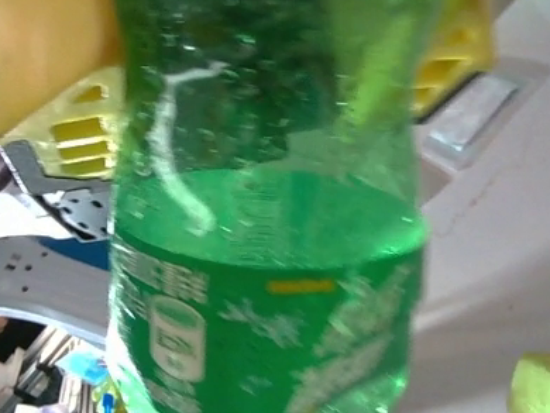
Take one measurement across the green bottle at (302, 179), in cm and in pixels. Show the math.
True span ≈ 5.1 cm
Opposite edges: (116, 179), (415, 179)
Span in pixels = 415 − 116 = 299 px
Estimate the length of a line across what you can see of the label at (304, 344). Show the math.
True span ≈ 5.4 cm
Opposite edges: (120, 333), (407, 351)
Span in pixels = √((407 − 120)² + (351 − 333)²) = 288 px
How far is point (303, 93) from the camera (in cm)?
8.4
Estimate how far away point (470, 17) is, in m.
0.10
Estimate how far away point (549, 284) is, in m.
0.41
